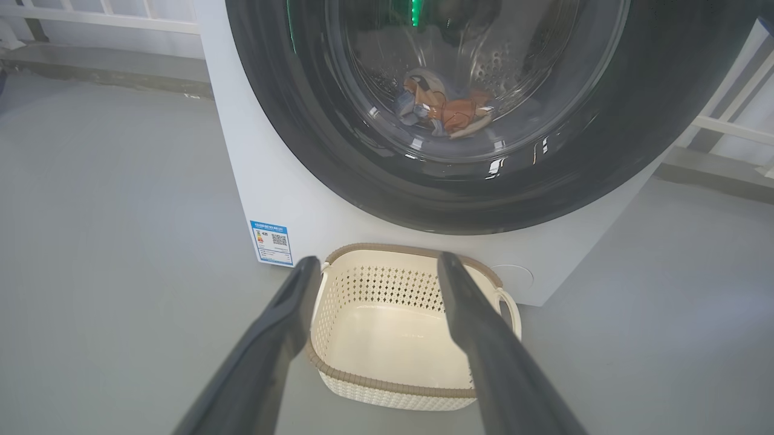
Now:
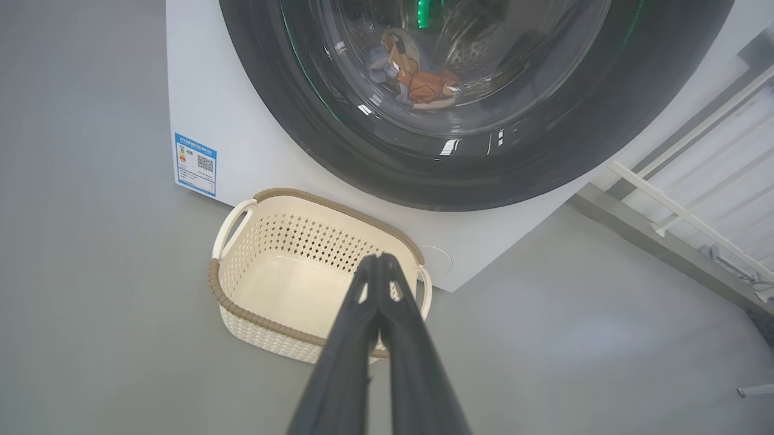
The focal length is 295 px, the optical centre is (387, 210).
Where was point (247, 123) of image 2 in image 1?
[304, 196]
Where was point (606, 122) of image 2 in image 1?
[661, 97]
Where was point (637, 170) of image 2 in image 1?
[717, 115]
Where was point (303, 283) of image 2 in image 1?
[388, 328]
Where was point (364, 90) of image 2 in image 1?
[403, 140]
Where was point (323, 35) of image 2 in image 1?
[350, 103]
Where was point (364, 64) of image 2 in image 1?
[395, 113]
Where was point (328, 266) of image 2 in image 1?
[406, 306]
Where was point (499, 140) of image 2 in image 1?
[544, 147]
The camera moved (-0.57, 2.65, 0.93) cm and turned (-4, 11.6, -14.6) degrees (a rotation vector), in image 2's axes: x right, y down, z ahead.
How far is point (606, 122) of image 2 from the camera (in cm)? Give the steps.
In image 1: (661, 97)
Lens distortion: too large to triangulate
Estimated depth ≈ 30.6 cm
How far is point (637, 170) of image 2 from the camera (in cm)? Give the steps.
In image 1: (717, 115)
Lens distortion: too large to triangulate
Estimated depth ≈ 102.3 cm
